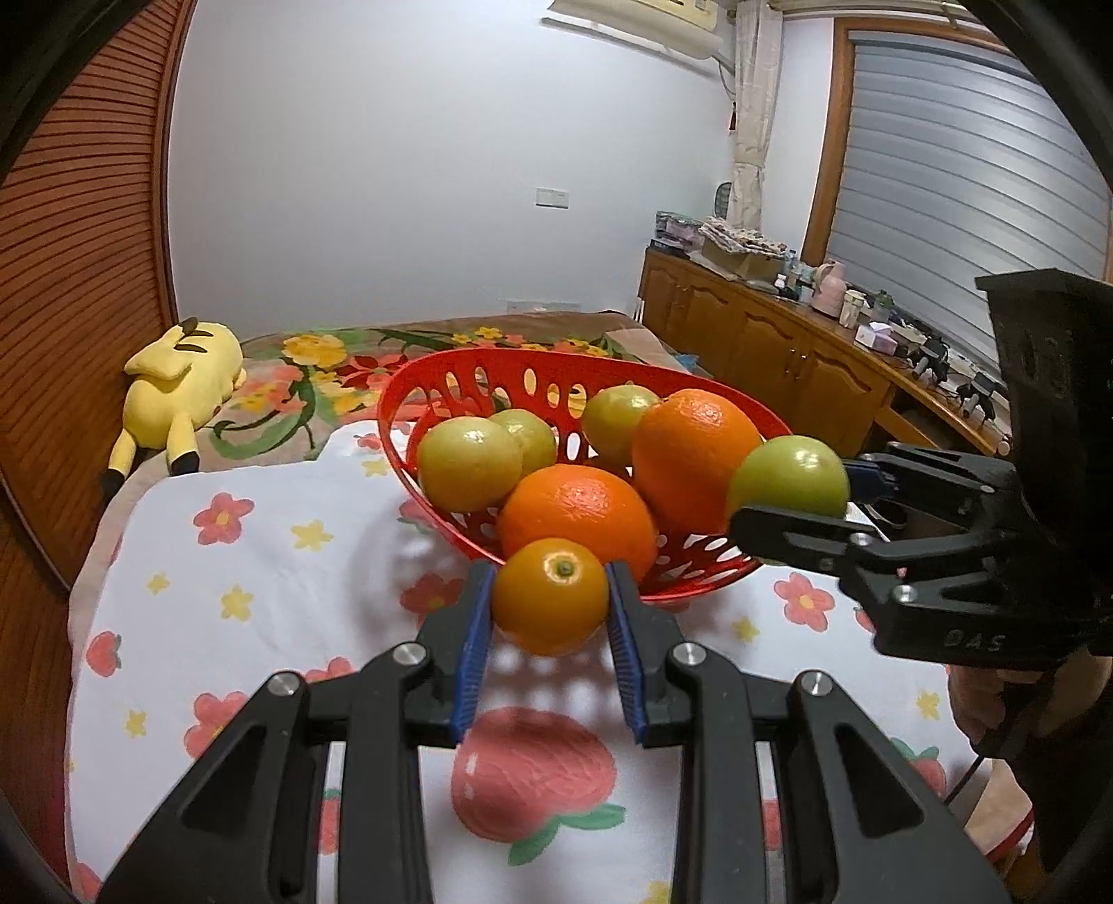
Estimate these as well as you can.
**For a narrow frame that holds only half the photo, left or right, which half should go in so the part of the wooden cabinet located at (766, 341) is included?**
Right.

**Which side edge of the frame is the wooden cabinet located at (766, 341) farthest from: left or right?**
Left.

